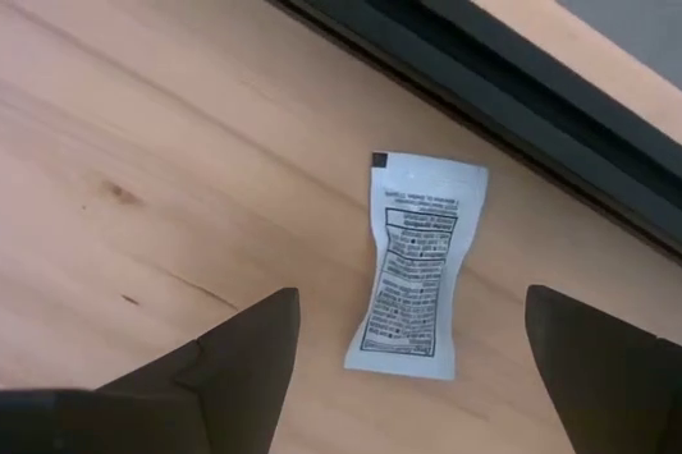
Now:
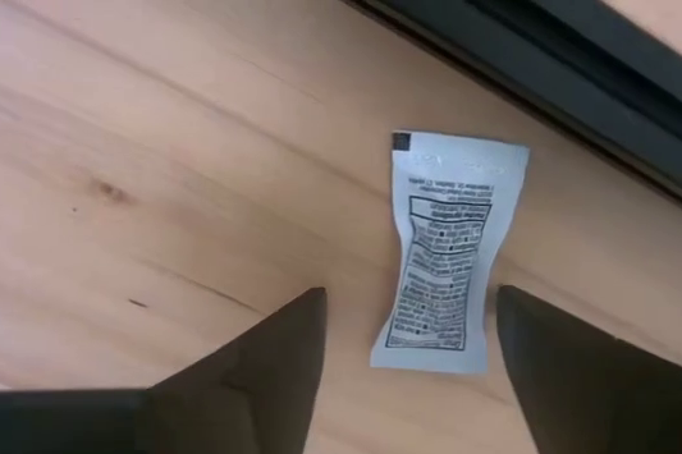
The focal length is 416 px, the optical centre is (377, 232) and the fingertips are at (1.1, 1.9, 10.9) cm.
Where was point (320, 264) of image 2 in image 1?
[304, 269]
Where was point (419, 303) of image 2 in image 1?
[392, 308]
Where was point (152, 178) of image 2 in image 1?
[159, 183]
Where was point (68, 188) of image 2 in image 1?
[80, 188]
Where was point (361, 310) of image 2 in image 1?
[338, 313]
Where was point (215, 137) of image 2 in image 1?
[215, 148]
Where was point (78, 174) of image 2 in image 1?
[92, 176]
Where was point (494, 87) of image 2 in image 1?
[459, 117]
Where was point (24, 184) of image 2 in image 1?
[42, 183]
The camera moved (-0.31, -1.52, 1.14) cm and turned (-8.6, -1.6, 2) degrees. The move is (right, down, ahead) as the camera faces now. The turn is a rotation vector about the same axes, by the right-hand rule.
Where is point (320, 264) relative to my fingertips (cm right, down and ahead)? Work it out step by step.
In image 1: (304, 269)
Lens distortion: small
With the camera's turn undone = (304, 269) rotated by (8.6, 1.6, -2) degrees = (316, 209)
Parallax in y = 209 − 264 = -55 px
Pixels from centre = 209 − 232 = -23 px
Depth = (focal length × move down − pixels from centre × move ahead) / parallax = (416 × (-1.52) − (-23) × 1.14) / (-55) = (-632.32 − (-26.22)) / (-55) = -606.1 / (-55) = 11.0 cm
Right of the camera = (x − centre x) × depth / focal length = (320 − 377) × 11.0 / 416 = -1.5 cm
Down from the camera = (y − centre y) × depth / focal length = (264 − 232) × 11.0 / 416 = 0.8 cm
From the fingertips = (right, down, depth) − fingertips = (-1.5, 0.8, 11.0) − (1.1, 1.9, 10.9) = (-2.6, -1.1, 0.1) cm
Between the fingers? maybe
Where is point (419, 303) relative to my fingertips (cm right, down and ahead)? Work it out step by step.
In image 1: (392, 308)
Lens distortion: small
With the camera's turn undone = (392, 308) rotated by (8.6, 1.6, -2) degrees = (405, 244)
Parallax in y = 244 − 303 = -59 px
Pixels from centre = 244 − 232 = 12 px
Depth = (focal length × move down − pixels from centre × move ahead) / parallax = (416 × (-1.52) − 12 × 1.14) / (-59) = (-632.32 − 13.68) / (-59) = -646 / (-59) = 10.9 cm
Right of the camera = (x − centre x) × depth / focal length = (419 − 377) × 10.9 / 416 = 1.1 cm
Down from the camera = (y − centre y) × depth / focal length = (303 − 232) × 10.9 / 416 = 1.9 cm
From the fingertips = (right, down, depth) − fingertips = (1.1, 1.9, 10.9) − (1.1, 1.9, 10.9) = (0.0, 0.0, 0.0) cm
Between the fingers? yes
